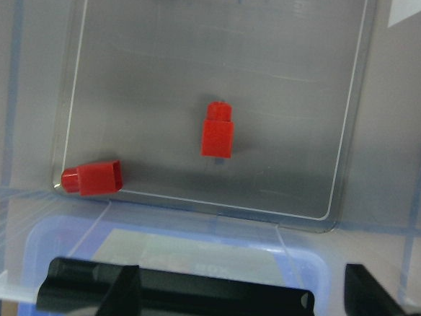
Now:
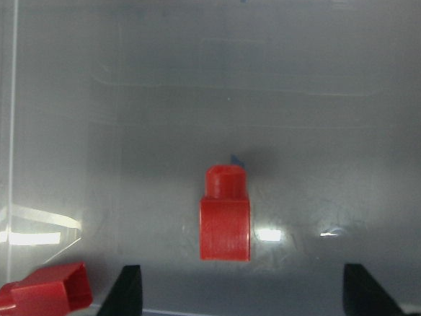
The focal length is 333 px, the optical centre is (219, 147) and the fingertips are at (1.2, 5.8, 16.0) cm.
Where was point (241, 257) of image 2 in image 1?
[226, 155]
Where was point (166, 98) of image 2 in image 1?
[184, 59]
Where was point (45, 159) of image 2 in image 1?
[98, 90]
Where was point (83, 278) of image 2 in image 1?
[119, 170]
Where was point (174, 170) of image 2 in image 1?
[185, 104]
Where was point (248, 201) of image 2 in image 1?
[233, 123]
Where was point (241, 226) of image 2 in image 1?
[228, 137]
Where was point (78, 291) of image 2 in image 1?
[116, 177]
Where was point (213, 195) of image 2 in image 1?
[212, 118]
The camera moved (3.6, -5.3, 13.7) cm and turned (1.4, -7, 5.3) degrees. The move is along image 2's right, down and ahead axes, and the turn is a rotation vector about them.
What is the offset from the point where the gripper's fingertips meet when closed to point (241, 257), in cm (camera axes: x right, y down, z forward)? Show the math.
Same point in image 1: (226, 155)
Lens distortion: small
Without the rotation = (226, 155) rotated by (-1.4, 7, -5.3) degrees = (268, 161)
Parallax in y = 161 - 257 = -96 px
Pixels from centre = 161 - 147 = 14 px
Depth = (focal length × move down - pixels from centre × move ahead) / parallax = (333 × (-5.3) - 14 × 13.7) / (-96) = (-1764.9 - 191.8) / (-96) = -1956.7 / (-96) = 20.4 cm
Right of the camera = (x - centre x) × depth / focal length = (241 - 219) × 20.4 / 333 = 1.3 cm
Down from the camera = (y - centre y) × depth / focal length = (257 - 147) × 20.4 / 333 = 6.7 cm
Offset = (right, down, depth) - fingertips = (1.3, 6.7, 20.4) - (1.2, 5.8, 16.0) = (0.1, 0.9, 4.4) cm
Between the fingers? no
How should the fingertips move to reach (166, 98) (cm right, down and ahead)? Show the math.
Same point in image 1: (184, 59)
Lens distortion: small
Without the rotation = (184, 59) rotated by (-1.4, 7, -5.3) degrees = (217, 70)
Parallax in x = 217 - 166 = 51 px
Pixels from centre = 217 - 219 = -2 px
Depth = (focal length × move right - pixels from centre × move ahead) / parallax = (333 × 3.6 - (-2) × 13.7) / 51 = (1198.8 - (-27.4)) / 51 = 1226.2 / 51 = 24.0 cm
Right of the camera = (x - centre x) × depth / focal length = (166 - 219) × 24.0 / 333 = -3.8 cm
Down from the camera = (y - centre y) × depth / focal length = (98 - 147) × 24.0 / 333 = -3.5 cm
Offset = (right, down, depth) - fingertips = (-3.8, -3.5, 24.0) - (1.2, 5.8, 16.0) = (-5.0, -9.3, 8.0) cm
Between the fingers? no
